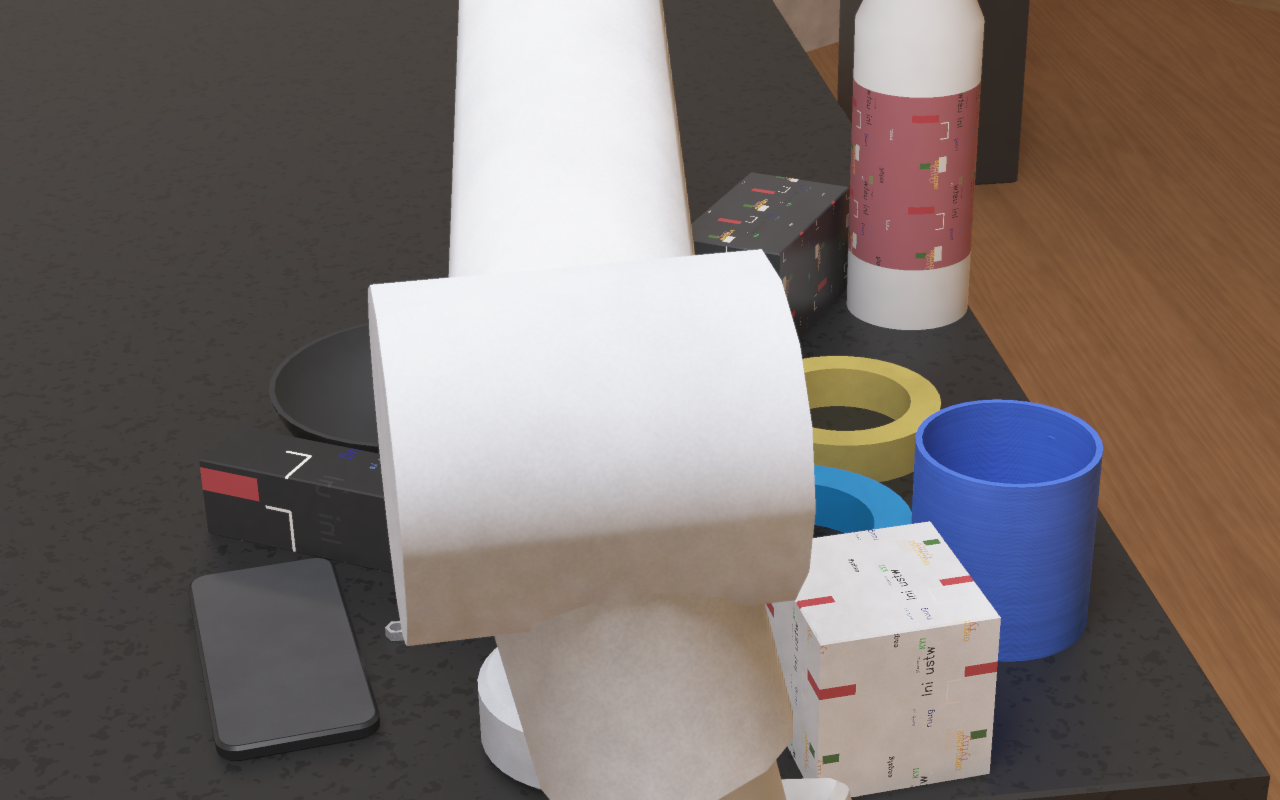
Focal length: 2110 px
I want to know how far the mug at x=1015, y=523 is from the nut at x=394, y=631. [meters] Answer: 0.295 metres
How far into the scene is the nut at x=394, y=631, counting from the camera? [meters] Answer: 1.000 metres
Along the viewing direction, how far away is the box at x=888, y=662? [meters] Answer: 0.862 metres
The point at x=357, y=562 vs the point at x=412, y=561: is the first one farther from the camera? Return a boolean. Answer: true
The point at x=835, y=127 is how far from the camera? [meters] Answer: 1.627 metres
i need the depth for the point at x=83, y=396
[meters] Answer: 1.238 metres
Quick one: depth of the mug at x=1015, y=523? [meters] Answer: 0.944 metres
